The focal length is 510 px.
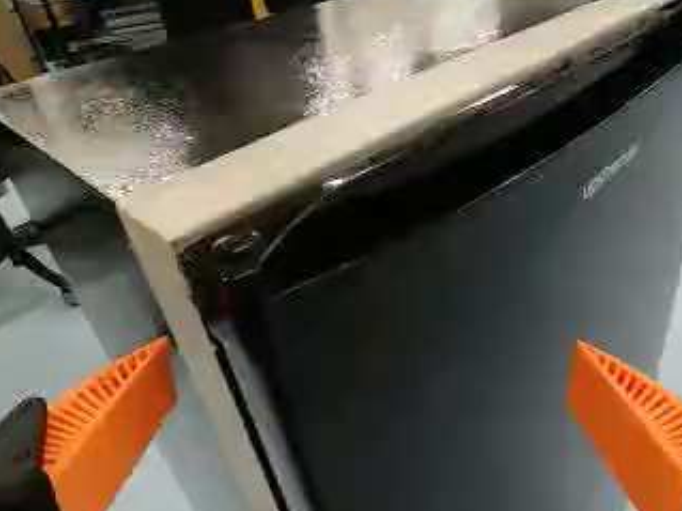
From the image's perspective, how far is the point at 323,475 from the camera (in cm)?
20.1

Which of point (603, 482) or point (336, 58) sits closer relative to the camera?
point (336, 58)

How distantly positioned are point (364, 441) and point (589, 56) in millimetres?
250

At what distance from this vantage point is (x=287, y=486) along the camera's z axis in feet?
0.706

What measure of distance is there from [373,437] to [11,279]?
6.209ft

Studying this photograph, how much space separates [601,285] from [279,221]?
0.260m

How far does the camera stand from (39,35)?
434.1 cm

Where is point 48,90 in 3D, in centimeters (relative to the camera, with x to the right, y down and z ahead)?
(-21.2, -12.0, 38.2)

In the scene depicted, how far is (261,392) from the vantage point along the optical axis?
0.176 meters

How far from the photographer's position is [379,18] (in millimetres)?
451

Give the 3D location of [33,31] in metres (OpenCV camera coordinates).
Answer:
(-2.495, -1.829, 4.252)

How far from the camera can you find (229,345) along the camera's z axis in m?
0.175

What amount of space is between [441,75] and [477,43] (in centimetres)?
6.8

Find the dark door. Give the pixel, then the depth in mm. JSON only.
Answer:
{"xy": [473, 349], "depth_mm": 242}

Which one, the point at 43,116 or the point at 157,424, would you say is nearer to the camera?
the point at 157,424

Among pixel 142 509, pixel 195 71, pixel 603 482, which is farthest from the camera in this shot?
pixel 142 509

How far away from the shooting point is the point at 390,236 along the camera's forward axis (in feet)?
0.594

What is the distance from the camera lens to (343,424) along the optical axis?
19.7 centimetres
